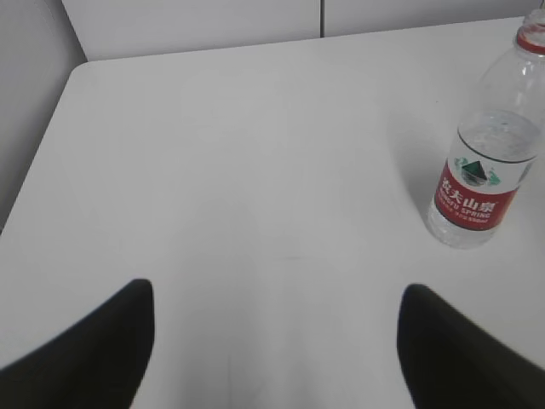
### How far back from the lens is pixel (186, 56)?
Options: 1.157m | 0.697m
0.697m

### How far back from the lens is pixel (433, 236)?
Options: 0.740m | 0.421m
0.421m

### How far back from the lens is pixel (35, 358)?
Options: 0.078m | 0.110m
0.078m

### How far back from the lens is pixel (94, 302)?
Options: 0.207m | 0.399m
0.399m

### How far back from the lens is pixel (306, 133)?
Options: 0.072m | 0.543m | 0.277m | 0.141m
0.543m

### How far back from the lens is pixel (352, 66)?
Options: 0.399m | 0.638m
0.638m

